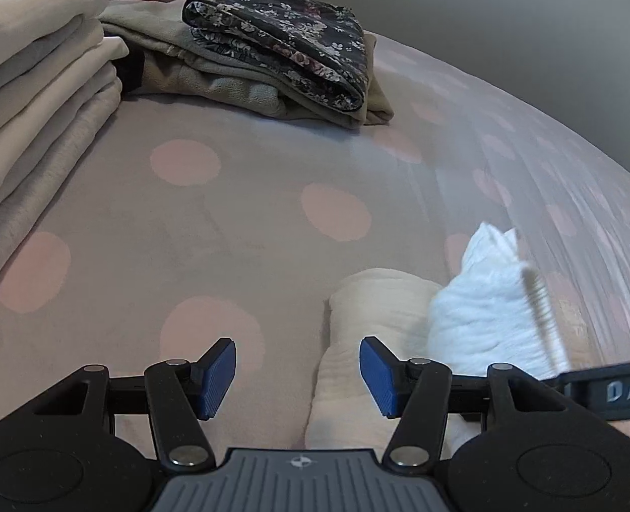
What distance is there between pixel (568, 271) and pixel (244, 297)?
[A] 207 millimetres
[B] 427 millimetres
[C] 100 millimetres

B

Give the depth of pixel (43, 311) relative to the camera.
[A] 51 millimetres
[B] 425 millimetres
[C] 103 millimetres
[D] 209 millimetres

D

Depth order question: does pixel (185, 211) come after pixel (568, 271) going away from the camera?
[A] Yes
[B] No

B

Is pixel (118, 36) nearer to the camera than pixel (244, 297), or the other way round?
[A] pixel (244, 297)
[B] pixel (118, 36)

A

